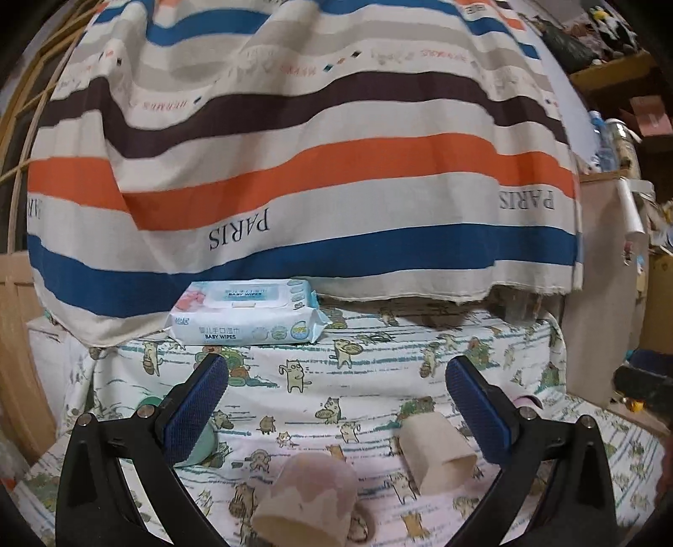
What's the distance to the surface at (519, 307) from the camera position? 41.5 cm
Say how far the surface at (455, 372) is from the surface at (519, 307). 44.5 cm
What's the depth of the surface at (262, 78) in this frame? 28.8 cm
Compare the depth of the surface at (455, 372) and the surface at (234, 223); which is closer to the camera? The surface at (455, 372)
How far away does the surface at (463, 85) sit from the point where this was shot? 30.7 cm
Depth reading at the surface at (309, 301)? 34.0 cm
